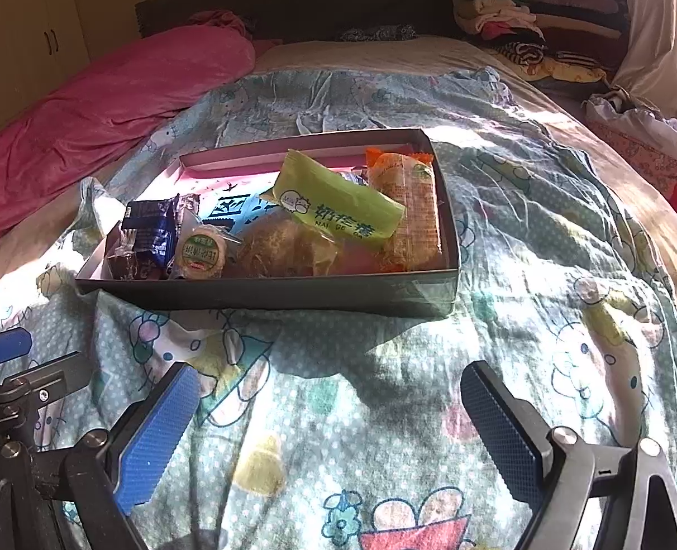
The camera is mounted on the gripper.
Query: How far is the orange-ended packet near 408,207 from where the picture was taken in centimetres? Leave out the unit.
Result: 21.0
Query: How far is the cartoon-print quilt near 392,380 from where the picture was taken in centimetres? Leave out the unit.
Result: 18.0
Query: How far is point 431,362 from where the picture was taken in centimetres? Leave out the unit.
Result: 18.1
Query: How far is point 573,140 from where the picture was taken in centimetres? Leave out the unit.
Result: 38.1
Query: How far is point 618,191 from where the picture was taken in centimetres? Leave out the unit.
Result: 27.1
